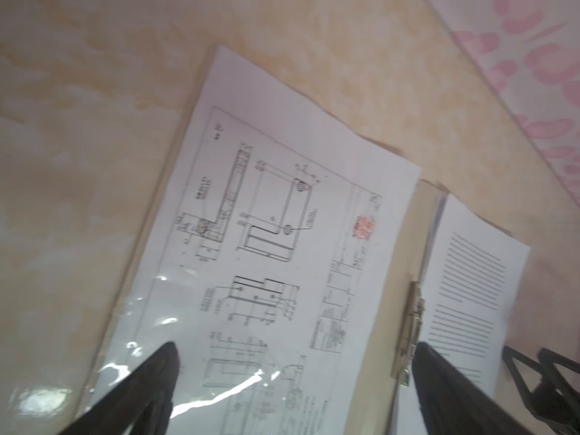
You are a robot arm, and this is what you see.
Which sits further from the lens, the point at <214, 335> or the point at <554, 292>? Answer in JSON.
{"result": "point at <554, 292>"}
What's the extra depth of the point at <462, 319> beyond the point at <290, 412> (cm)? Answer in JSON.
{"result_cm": 11}
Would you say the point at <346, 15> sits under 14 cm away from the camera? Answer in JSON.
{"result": false}
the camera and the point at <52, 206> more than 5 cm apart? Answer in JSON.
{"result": true}
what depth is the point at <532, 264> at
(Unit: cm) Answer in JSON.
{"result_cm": 42}
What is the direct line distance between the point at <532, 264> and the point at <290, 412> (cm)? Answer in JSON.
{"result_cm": 49}
